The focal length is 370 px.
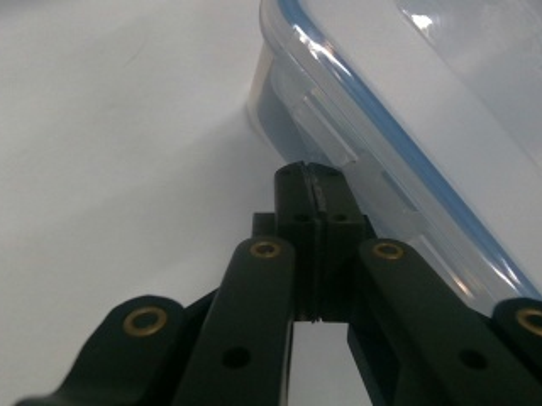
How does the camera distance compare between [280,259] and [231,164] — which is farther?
[231,164]

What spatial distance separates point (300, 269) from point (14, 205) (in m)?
0.101

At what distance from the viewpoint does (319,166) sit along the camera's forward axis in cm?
12.1

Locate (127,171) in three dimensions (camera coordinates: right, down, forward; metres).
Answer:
(-0.052, -0.012, 0.135)

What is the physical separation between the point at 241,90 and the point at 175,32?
0.036 m

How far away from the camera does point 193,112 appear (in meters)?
0.147

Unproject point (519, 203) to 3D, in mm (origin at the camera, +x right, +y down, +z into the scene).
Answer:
(122, 0, 176)

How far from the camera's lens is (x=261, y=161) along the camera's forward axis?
0.493 feet

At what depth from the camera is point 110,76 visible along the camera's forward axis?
0.467 ft

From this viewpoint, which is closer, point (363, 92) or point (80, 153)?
point (363, 92)

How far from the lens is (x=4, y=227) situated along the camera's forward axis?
12.3 centimetres

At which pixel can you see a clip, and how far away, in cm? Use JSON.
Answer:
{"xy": [329, 127], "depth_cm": 10.4}

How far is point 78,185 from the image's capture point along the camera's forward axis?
130 millimetres

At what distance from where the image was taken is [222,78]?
0.153 metres

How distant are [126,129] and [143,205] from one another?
0.030 meters

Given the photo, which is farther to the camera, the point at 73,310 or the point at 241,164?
the point at 241,164

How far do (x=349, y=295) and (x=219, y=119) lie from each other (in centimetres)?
9.3

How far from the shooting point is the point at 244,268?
0.242ft
